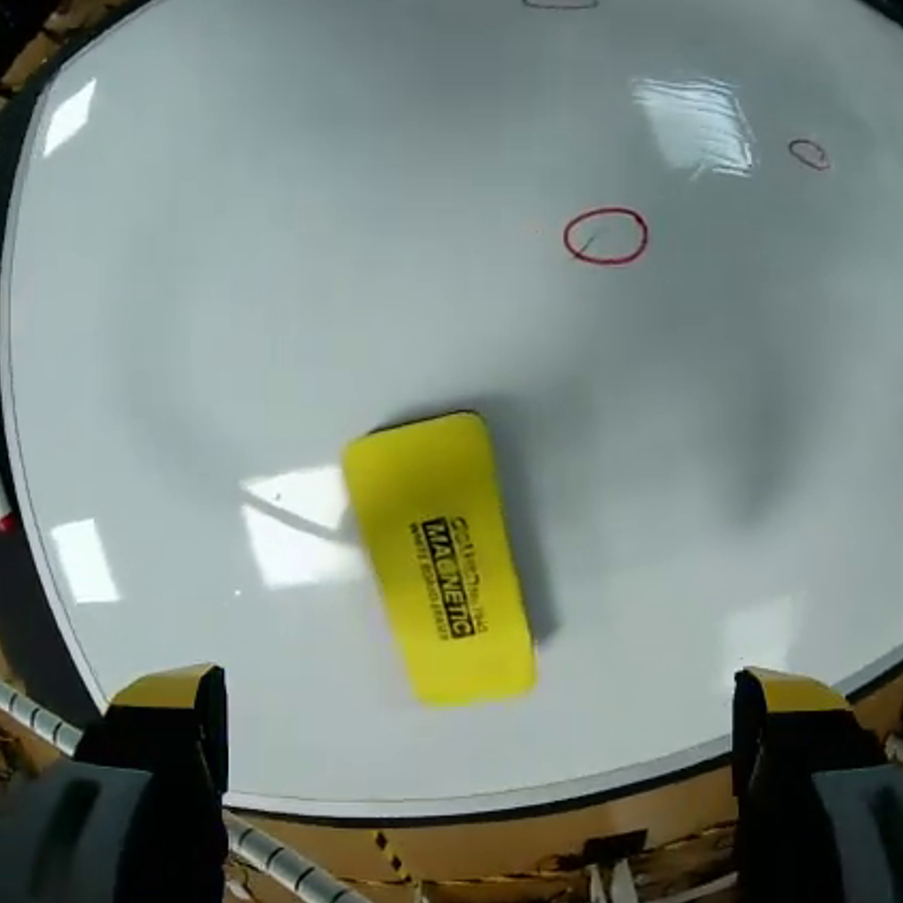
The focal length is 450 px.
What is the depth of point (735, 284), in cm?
15.9
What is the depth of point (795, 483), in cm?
17.5
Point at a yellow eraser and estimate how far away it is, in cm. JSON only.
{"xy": [419, 477], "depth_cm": 14.7}
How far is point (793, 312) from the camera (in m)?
0.160
